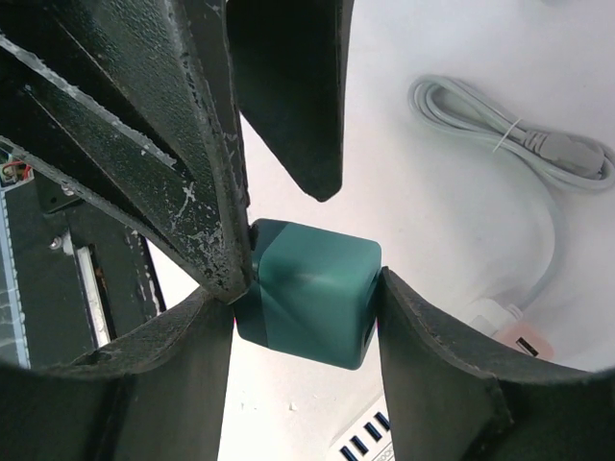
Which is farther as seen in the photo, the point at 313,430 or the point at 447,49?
the point at 447,49

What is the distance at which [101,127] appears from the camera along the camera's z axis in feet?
0.303

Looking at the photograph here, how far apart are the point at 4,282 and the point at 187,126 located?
39.0 centimetres

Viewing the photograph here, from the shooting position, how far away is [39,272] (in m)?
0.373

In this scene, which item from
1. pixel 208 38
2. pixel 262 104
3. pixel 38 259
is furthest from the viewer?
pixel 38 259

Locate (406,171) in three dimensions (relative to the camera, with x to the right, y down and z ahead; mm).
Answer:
(85, -51, 355)

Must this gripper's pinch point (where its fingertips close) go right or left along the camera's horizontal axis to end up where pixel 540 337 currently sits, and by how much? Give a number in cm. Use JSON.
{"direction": "right", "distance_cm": 13.2}

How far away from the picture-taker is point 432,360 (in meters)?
0.083

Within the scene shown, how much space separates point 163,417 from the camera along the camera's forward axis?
7.3 centimetres

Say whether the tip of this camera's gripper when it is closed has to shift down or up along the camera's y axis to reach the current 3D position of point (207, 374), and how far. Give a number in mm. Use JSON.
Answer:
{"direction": "down", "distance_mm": 19}

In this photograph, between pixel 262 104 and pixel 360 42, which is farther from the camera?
pixel 360 42

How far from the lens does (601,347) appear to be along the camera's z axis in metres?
0.291

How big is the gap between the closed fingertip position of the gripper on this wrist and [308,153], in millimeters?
48

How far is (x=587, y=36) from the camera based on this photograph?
0.370 meters

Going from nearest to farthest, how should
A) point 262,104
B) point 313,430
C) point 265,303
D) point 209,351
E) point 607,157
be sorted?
point 209,351, point 265,303, point 262,104, point 313,430, point 607,157

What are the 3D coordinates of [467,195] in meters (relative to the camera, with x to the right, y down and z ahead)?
(0.132, -0.029, 0.341)

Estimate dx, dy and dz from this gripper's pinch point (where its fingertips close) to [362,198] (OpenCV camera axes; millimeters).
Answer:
(47, -44, 204)

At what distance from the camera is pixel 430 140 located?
36.1cm

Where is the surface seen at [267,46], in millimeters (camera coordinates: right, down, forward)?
(-14, -65, 145)

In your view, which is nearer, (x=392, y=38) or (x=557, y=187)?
(x=557, y=187)

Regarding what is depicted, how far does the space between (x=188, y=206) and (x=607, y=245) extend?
1.102 feet

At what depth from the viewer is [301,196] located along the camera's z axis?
14.30 inches

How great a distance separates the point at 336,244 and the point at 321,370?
0.211 meters

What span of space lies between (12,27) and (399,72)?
359 millimetres

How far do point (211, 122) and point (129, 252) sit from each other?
0.322 metres

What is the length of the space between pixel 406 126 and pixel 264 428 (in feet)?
0.908

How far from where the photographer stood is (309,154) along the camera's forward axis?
0.526 feet
